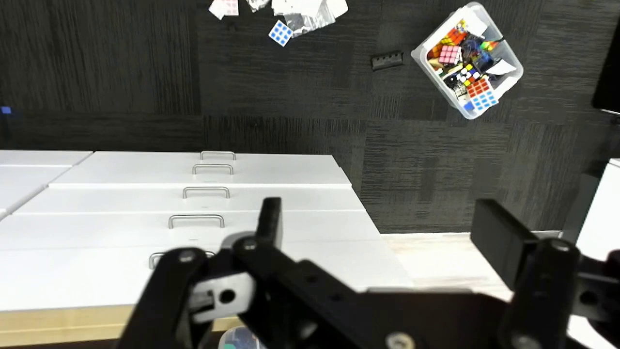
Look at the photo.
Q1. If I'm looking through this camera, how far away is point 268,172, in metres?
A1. around 1.076 metres

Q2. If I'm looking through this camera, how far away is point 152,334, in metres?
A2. around 0.079 metres

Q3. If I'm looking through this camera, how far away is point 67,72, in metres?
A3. around 1.140 metres

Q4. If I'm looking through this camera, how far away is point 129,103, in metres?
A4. around 1.201 metres

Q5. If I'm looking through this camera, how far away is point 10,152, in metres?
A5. around 1.129 metres

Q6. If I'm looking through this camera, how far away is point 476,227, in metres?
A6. around 0.158 metres

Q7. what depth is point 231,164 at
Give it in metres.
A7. around 1.118 metres

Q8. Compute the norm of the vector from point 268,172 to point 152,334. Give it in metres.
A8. around 1.003 metres

